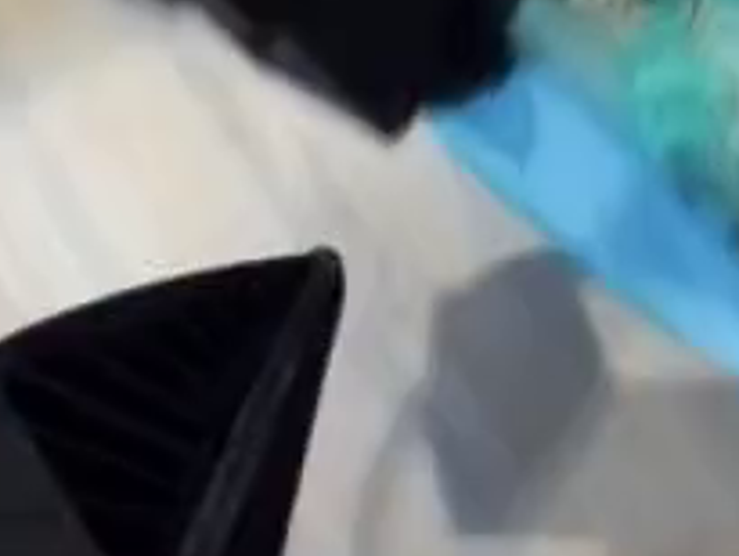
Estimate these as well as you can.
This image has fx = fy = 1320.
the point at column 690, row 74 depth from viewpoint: 24.4 centimetres.
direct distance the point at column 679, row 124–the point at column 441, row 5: 5.2 centimetres.
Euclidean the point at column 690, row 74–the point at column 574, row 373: 12.3 centimetres.
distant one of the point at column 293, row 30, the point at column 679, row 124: The point at column 679, row 124.
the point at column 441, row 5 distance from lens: 22.4 centimetres.
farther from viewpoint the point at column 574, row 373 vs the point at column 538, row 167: The point at column 574, row 373.
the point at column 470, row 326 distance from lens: 35.6 centimetres.
